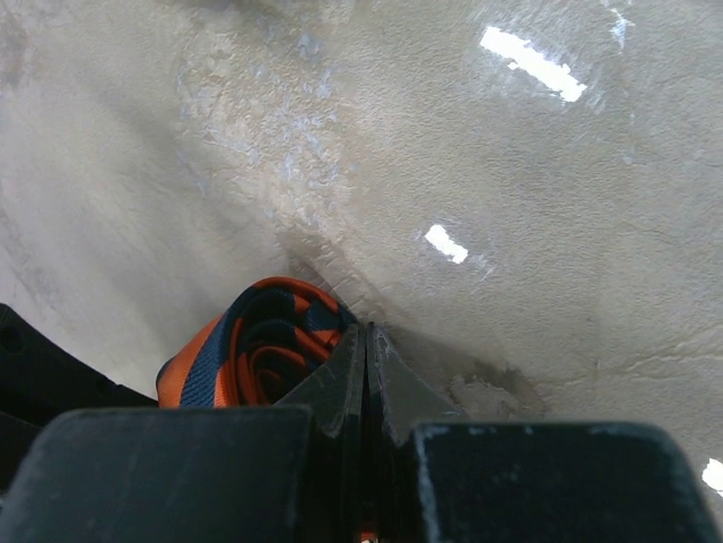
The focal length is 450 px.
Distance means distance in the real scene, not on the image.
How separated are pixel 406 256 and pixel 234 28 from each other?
102 millimetres

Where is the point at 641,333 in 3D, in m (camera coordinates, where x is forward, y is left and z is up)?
(0.110, -0.068, -0.014)

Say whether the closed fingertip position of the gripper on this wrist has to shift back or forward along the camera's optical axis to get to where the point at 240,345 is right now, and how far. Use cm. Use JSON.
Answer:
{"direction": "back", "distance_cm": 1.8}

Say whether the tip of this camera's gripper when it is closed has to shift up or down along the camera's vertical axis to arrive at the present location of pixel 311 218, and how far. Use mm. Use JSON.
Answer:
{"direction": "up", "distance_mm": 39}

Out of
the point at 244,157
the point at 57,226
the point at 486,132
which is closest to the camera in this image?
the point at 486,132

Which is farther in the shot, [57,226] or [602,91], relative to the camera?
[57,226]

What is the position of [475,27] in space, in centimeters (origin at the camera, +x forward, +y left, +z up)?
(11.5, -2.7, 6.5)

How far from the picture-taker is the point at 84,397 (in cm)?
13.5

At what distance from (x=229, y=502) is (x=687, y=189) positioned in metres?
0.11

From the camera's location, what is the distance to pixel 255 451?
0.104 ft

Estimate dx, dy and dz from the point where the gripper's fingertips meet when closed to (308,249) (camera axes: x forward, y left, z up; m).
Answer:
(0.011, 0.021, 0.028)

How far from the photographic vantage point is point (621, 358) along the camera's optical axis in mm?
114

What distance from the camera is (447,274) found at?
0.440ft

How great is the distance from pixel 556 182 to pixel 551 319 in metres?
0.04

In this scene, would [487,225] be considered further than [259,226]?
No

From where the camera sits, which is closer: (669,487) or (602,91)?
(669,487)

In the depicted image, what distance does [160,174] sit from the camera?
195 mm

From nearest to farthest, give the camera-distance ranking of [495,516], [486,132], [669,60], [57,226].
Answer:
1. [495,516]
2. [669,60]
3. [486,132]
4. [57,226]

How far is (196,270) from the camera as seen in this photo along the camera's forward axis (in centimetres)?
19.7

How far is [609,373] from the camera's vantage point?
0.12 metres

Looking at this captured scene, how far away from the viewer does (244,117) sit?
0.533ft

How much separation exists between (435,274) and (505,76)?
2.26 inches

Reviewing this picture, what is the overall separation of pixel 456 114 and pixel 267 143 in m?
0.07

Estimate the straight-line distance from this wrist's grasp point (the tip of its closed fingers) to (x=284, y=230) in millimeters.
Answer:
49

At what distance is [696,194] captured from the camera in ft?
0.32

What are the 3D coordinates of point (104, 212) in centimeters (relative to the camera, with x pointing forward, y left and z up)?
(22.5, 13.6, 3.4)
